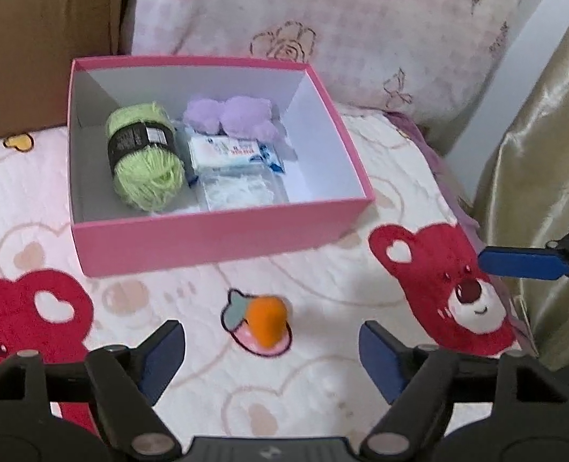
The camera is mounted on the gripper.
**Tell me how far into the scene point (196, 130) sits, measured from the camera. (Unit: metres) Reply in plain English.**
Somewhere near 0.45 m.

**How much is the distance from point (196, 130) to point (220, 170)? (Unit: metres) Reply in plain English.**
Around 0.06 m.

**Taking depth into account, what's the distance between point (522, 32) and point (7, 257)? (Unit: metres) Reply in plain English.**
approx 1.11 m

**What depth would a depth sensor at the camera report for point (7, 257)? (Unit: metres) Reply in plain English.**
Looks like 0.33 m.

**Estimate the distance that separates point (254, 327) and point (316, 330). (Unit: metres) Reply in plain English.**
Straight line: 0.07 m.

